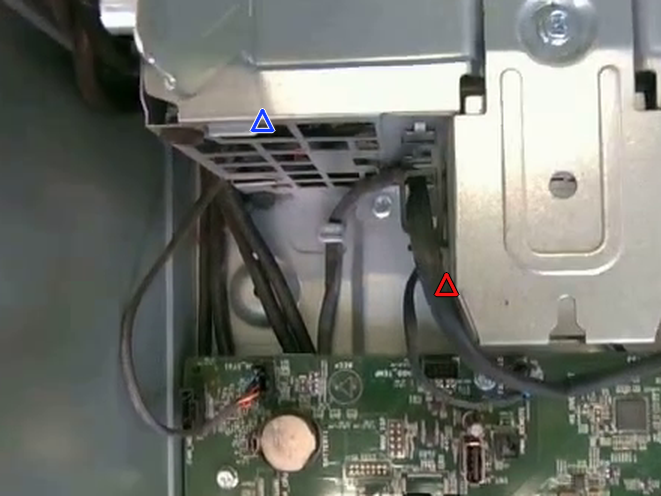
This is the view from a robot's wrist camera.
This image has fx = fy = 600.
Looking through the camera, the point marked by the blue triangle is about 0.145 meters away.
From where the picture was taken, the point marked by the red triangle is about 0.139 meters away.
